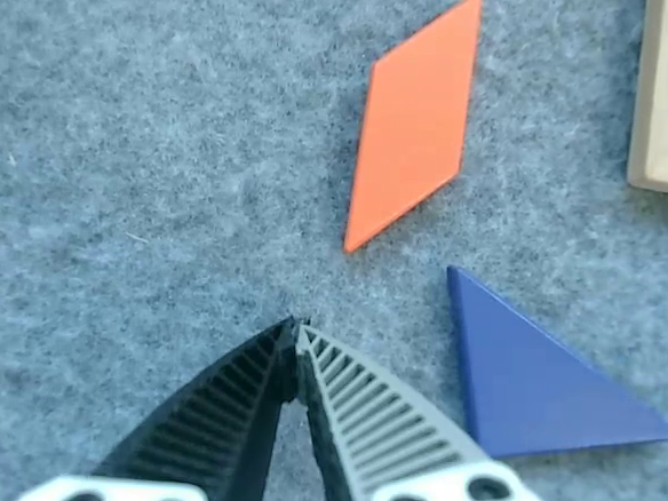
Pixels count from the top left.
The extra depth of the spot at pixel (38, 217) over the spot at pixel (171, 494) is 6.2 centimetres.
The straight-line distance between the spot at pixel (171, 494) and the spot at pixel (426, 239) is 8.5 centimetres.
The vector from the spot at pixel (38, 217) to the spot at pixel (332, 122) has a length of 8.0 centimetres.
